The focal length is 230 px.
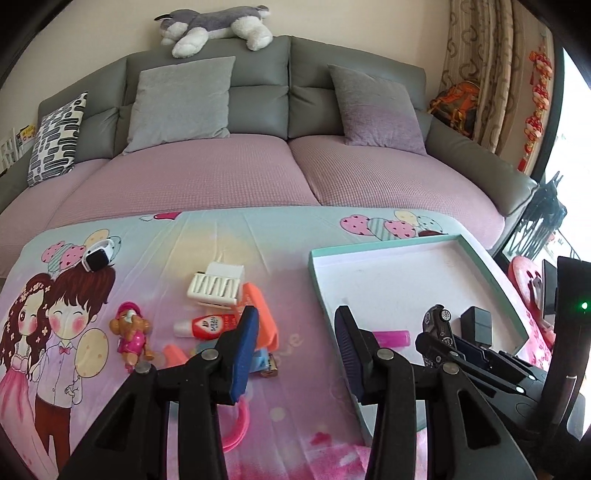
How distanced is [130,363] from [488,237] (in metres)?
0.993

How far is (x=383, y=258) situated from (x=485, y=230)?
613 mm

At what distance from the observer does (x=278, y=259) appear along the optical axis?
0.982 feet

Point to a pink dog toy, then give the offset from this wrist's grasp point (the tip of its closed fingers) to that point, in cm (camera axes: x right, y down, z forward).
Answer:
(131,334), offset (-15.4, 4.1, 3.4)

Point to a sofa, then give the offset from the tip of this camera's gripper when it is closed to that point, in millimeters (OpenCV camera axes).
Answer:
(259,177), offset (-79, -206, 352)

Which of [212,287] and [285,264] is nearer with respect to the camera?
[212,287]

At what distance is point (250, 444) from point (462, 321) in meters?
0.282

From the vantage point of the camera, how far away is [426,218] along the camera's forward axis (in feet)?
1.350

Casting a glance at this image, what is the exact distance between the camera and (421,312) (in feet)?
0.811

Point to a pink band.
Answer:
(238, 425)

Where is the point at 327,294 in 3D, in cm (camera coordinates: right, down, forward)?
(3.9, 4.7, 26.3)

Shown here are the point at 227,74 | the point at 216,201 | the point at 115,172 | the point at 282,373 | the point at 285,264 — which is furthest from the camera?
the point at 227,74

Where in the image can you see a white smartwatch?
(98, 259)

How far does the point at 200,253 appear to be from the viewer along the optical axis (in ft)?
0.958

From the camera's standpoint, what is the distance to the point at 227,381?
63 millimetres

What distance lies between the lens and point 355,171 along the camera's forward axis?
542 mm

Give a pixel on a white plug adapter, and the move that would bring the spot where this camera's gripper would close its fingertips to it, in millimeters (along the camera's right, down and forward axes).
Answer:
[218,286], offset (-74, -3, 81)

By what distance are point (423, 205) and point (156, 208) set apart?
61.7cm

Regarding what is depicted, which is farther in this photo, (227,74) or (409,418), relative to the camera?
(227,74)

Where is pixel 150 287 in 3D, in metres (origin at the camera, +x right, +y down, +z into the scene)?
(-0.180, 0.042, 0.242)

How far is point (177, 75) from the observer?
1.826 ft

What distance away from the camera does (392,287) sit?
10.81 inches

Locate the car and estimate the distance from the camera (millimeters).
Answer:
[438, 321], 164 millimeters
